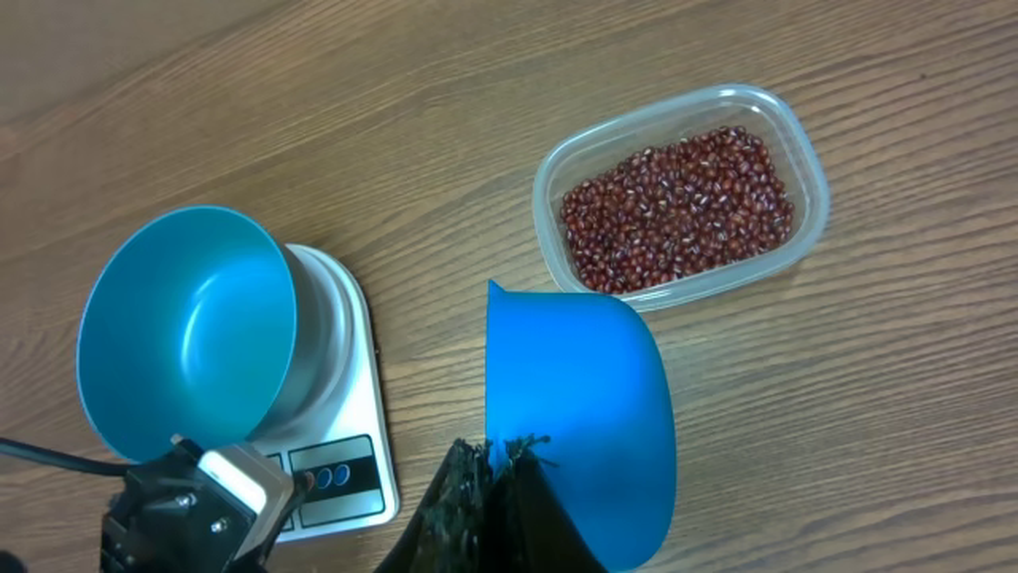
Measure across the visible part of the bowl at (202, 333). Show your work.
True size ≈ 16.8 cm
Opposite edges: (76, 351), (318, 305)
Size in the image = sqrt((318 - 76)^2 + (351 - 305)^2) = 246 px
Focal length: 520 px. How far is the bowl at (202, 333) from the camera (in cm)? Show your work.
Depth = focal length * true size / size in the image = 520 * 16.8 / 246 = 35.5 cm
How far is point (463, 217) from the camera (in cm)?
40.7
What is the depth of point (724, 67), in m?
0.38
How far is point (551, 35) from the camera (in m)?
0.42
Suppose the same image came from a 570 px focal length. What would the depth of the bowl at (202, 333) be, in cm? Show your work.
Depth = focal length * true size / size in the image = 570 * 16.8 / 246 = 38.9 cm
